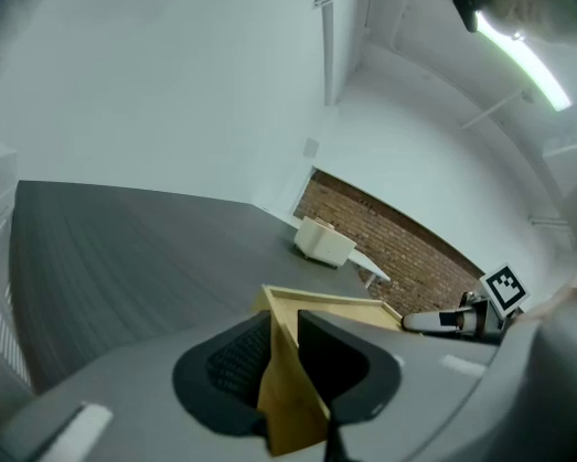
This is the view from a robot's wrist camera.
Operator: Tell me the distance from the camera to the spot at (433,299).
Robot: About 6.0 ft.
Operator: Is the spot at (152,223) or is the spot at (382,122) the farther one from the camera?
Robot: My answer is the spot at (382,122).
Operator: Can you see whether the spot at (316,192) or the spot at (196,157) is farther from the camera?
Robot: the spot at (316,192)
